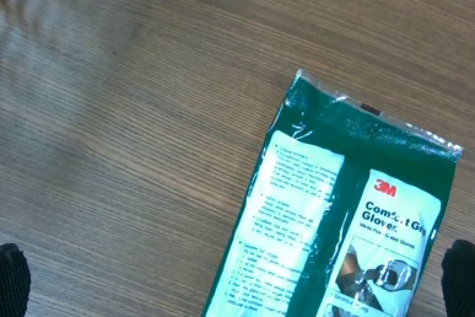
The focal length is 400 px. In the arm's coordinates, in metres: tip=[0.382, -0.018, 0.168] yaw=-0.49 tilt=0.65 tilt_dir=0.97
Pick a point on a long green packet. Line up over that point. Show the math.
Long green packet: at (318, 279)
Where the gripper would land: (211, 224)
Gap right in the image ≈ 0.069 m
Gap up in the image ≈ -0.034 m
Image right, in the arm's axes = (cos(yaw), sin(yaw)) = (cos(-0.49), sin(-0.49)) = (0.882, -0.471)
Image up, in the arm's axes = (-sin(yaw), cos(yaw)) = (0.471, 0.882)
Move = gap right · image right + gap up · image up = 0.069 · (0.882, -0.471) + (-0.034) · (0.471, 0.882) = (0.045, -0.062) m
Target = tip + move = (0.382, -0.018) + (0.045, -0.062) = (0.427, -0.080) m
Length of the move = √(0.045² + (-0.062)²) = 0.077 m
Lined up before the move (within 0.02 m)? 0.077 ≥ 0.02, so no
